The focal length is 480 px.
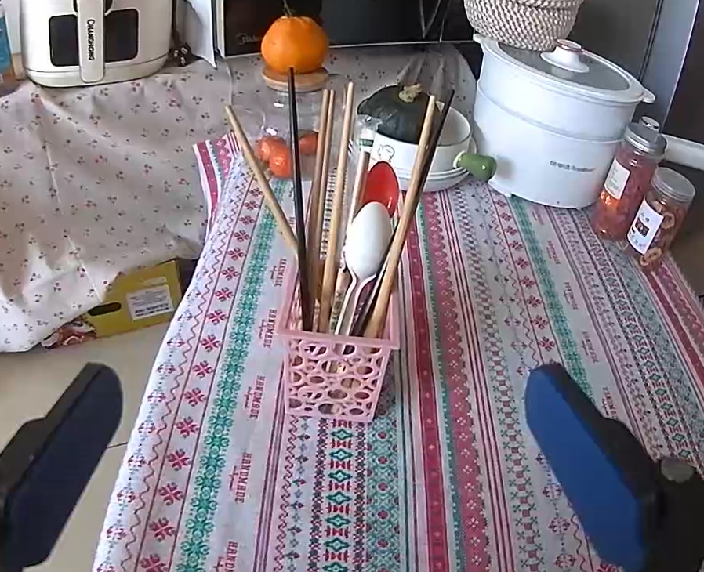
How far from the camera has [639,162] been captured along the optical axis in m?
0.49

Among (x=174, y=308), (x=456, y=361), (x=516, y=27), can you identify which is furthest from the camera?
(x=174, y=308)

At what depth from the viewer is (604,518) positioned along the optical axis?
0.07m

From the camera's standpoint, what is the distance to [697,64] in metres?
0.59

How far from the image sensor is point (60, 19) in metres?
0.47

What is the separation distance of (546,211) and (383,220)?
1.185ft

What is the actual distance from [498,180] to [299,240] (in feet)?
1.23

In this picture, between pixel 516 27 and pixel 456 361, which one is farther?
pixel 516 27

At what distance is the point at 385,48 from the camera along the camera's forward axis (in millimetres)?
730

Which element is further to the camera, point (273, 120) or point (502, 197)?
point (502, 197)

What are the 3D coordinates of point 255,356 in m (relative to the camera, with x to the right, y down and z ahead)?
(-0.079, 0.060, 0.395)

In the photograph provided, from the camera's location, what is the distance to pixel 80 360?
27.98 inches

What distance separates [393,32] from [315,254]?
52.0cm

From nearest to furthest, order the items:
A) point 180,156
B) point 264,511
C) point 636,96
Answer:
point 264,511
point 636,96
point 180,156

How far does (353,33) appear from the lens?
2.139 feet

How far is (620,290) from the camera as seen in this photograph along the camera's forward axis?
0.50 meters

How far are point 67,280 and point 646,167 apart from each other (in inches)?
31.03

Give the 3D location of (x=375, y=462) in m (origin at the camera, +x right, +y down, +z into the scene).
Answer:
(0.018, 0.130, 0.337)

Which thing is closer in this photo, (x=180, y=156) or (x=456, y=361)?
(x=456, y=361)

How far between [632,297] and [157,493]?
20.12 inches

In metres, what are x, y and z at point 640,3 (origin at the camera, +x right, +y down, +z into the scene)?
(0.487, -0.443, 0.587)

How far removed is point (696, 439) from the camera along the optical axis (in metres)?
0.35

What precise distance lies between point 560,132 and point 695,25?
1.190 ft
